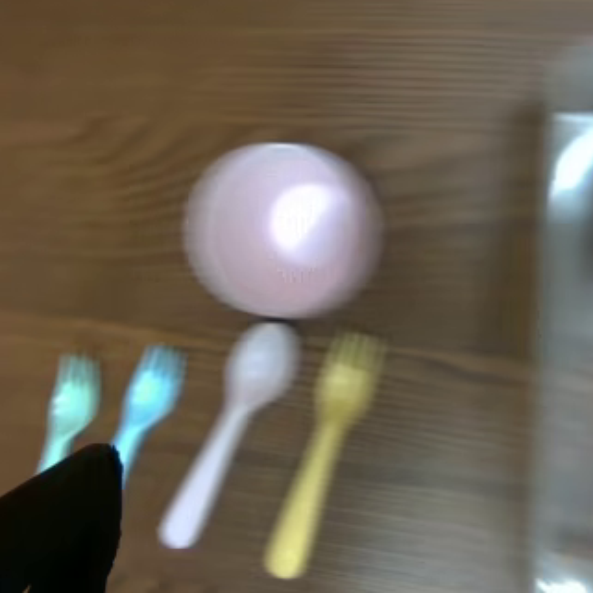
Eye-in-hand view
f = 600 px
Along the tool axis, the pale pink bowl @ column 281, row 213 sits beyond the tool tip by 17.6 cm.
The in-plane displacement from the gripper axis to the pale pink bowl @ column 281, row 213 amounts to 3.8 cm to the left and 2.5 cm down.
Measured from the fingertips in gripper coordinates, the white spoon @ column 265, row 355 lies 6.0 cm to the left, 12.9 cm down and 21.8 cm forward.
